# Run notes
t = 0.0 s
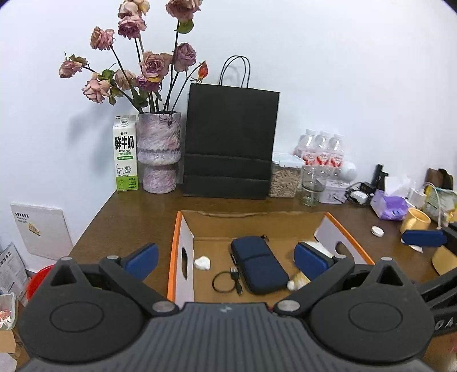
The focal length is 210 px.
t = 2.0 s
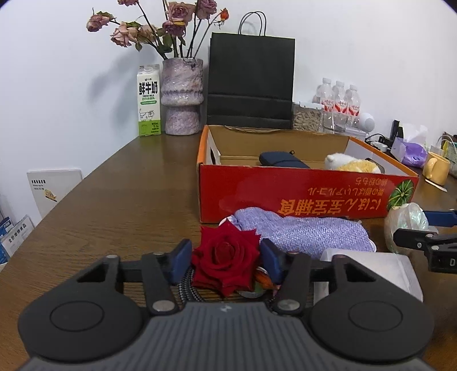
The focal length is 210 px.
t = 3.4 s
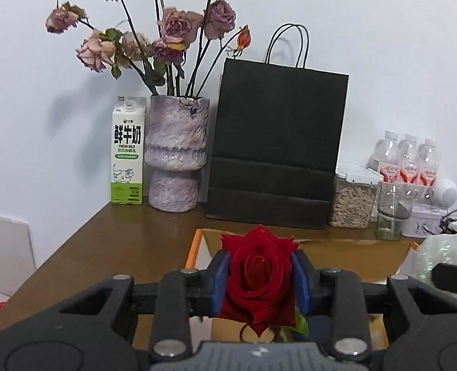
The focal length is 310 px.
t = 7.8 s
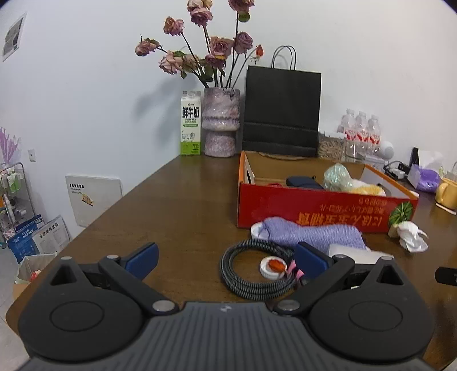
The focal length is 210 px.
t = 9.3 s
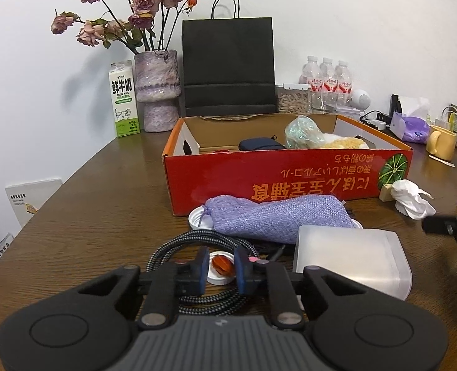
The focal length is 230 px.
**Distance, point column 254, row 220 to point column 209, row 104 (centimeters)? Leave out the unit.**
51.3

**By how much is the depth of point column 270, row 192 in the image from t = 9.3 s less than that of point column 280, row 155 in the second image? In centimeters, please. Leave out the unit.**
12.9

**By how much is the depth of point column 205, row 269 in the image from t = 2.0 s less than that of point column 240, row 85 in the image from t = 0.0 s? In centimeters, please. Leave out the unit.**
48.3

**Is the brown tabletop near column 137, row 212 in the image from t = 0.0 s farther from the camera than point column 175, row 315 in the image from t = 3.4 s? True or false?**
true

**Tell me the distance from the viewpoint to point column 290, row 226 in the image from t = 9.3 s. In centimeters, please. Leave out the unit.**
17.9

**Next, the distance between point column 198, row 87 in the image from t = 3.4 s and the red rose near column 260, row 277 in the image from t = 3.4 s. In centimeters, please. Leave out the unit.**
61.7

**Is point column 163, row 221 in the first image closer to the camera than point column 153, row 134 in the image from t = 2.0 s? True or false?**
true

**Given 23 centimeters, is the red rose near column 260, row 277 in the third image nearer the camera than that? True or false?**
true

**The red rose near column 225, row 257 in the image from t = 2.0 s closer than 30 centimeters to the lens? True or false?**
true

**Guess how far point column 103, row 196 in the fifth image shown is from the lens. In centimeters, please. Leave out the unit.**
31.0

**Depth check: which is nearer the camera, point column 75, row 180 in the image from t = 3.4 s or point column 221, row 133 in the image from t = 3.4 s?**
point column 221, row 133 in the image from t = 3.4 s

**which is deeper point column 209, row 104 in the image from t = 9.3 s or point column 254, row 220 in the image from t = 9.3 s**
point column 209, row 104 in the image from t = 9.3 s

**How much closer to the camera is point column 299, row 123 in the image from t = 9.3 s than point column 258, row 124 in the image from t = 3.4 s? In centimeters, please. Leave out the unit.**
26.7

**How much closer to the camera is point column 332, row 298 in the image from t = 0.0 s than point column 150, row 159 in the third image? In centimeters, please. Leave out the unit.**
56.7

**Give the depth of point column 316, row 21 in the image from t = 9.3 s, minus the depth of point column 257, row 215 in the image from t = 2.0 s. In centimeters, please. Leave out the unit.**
40.5

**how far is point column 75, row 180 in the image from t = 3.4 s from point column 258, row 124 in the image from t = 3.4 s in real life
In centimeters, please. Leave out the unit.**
52.0

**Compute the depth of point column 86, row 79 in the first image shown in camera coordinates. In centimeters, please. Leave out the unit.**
55.3

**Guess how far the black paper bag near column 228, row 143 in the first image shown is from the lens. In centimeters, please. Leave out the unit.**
59.4

